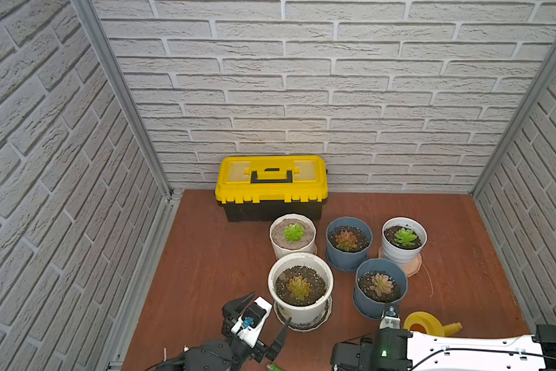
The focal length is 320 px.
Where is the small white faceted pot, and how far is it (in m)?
(289, 233), 0.949 m
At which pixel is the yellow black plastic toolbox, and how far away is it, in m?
(261, 192), 1.018 m
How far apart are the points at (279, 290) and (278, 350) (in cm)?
25.4
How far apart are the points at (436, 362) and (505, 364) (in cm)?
9.0
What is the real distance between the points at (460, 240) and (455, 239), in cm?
1.8
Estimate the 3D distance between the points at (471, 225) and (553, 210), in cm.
27.9
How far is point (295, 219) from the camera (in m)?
1.002
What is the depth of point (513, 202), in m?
1.053
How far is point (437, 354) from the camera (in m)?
0.486
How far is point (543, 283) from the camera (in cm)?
92.0
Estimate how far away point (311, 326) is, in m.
0.897
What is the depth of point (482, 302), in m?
0.954
